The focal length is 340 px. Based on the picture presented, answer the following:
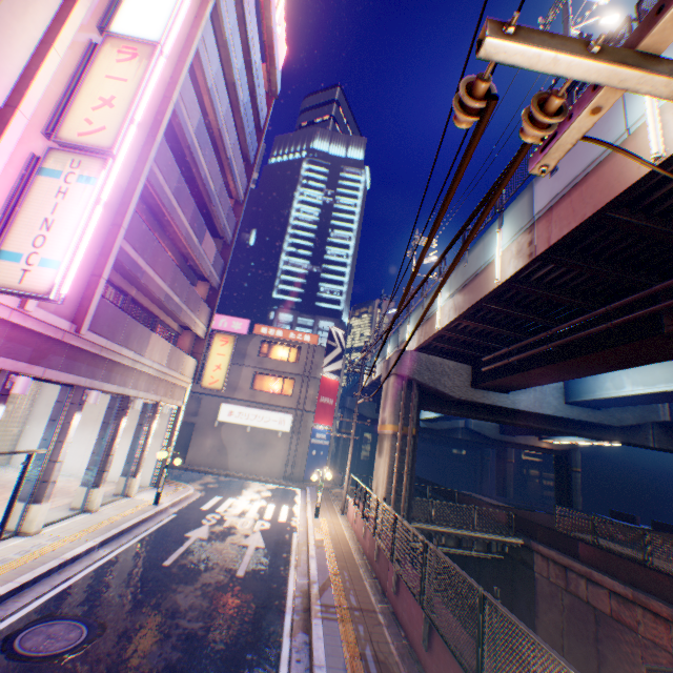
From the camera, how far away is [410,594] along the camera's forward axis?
764 centimetres

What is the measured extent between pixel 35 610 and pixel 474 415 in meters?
19.3

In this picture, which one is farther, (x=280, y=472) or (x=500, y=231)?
(x=280, y=472)

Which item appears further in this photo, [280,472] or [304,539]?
[280,472]

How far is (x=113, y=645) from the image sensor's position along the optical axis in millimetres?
6059

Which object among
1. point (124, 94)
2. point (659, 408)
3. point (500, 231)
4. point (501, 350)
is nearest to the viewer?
point (124, 94)

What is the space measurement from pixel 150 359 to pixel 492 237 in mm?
14015

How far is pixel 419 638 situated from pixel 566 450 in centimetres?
4970

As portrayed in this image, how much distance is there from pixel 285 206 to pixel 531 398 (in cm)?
6009

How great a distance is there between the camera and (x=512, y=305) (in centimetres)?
1238

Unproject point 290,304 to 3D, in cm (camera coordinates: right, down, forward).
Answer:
(-836, -586, 6150)

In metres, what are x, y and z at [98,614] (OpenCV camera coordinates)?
(-4.84, 5.66, 6.84)

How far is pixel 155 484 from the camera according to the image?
17.7 metres

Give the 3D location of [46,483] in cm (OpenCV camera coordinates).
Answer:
(-846, 428, 983)

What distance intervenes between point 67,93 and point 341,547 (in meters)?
16.1

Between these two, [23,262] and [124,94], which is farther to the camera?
[124,94]

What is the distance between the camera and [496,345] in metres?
15.6

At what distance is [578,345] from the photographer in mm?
11453

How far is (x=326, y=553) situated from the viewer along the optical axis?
39.1ft

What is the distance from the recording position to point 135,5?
8766mm

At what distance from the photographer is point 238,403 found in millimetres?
29016

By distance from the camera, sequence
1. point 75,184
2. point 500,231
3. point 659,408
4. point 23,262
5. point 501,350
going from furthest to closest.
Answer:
point 659,408
point 501,350
point 500,231
point 75,184
point 23,262

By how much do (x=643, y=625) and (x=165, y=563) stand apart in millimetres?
16992
